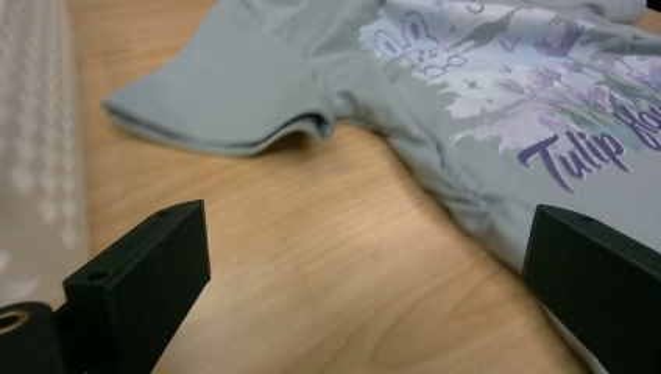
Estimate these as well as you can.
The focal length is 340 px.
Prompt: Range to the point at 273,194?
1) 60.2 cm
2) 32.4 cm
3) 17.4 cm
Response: 3

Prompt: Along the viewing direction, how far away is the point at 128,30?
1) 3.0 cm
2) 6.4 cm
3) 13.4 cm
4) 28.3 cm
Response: 4

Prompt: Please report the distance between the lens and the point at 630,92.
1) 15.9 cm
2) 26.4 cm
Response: 2

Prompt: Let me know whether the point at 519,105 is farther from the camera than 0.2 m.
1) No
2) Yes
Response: 2

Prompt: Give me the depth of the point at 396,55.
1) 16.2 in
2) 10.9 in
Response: 2

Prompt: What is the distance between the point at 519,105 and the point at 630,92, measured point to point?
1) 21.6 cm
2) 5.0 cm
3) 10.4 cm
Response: 3

